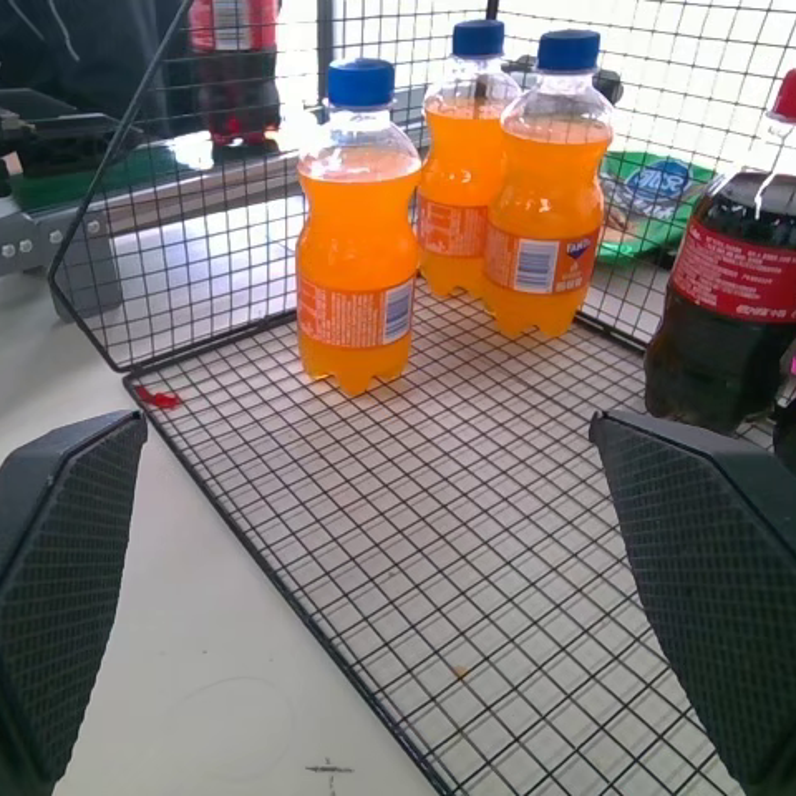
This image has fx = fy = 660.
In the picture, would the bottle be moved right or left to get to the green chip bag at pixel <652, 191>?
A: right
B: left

A

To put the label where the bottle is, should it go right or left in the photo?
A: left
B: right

A

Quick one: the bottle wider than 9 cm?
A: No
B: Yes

A

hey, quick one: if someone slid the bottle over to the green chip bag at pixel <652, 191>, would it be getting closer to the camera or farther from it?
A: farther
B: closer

A

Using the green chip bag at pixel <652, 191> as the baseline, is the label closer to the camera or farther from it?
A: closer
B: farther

A

